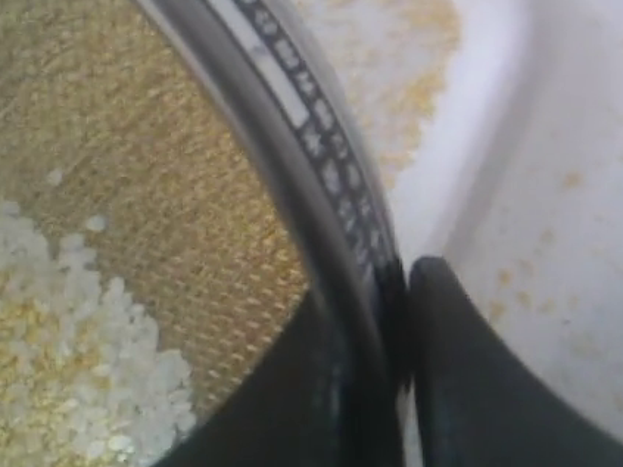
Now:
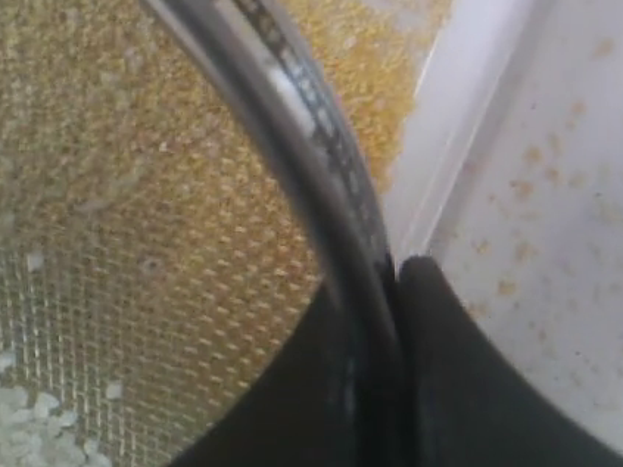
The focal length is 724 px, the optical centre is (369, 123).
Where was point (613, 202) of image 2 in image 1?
[581, 331]
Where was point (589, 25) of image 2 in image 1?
[556, 157]
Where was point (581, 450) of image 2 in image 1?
on the gripper
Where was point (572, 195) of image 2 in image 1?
[540, 321]
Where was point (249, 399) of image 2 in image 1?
on the gripper
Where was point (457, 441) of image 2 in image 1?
on the gripper
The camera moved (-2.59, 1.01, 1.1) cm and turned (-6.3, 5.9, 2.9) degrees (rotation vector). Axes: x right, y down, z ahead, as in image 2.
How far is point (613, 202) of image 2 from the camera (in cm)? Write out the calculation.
In image 1: (581, 331)
Lens distortion: small
Without the rotation = (581, 331) rotated by (6.3, -5.9, -2.9) degrees = (506, 235)
Shift in x = 506 - 613 = -107 px
Pixels from centre = 506 - 369 = 137 px
Depth = (focal length × move right - pixels from centre × move ahead) / shift = (724 × (-2.59) - 137 × 1.1) / (-107) = (-1875.16 - 150.7) / (-107) = -2025.86 / (-107) = 18.9 cm
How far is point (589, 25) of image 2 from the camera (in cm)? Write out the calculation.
In image 1: (556, 157)
Lens distortion: small
Without the rotation = (556, 157) rotated by (6.3, -5.9, -2.9) degrees = (478, 70)
Shift in x = 478 - 589 = -111 px
Pixels from centre = 478 - 369 = 109 px
Depth = (focal length × move right - pixels from centre × move ahead) / shift = (724 × (-2.59) - 109 × 1.1) / (-111) = (-1875.16 - 119.9) / (-111) = -1995.06 / (-111) = 18.0 cm
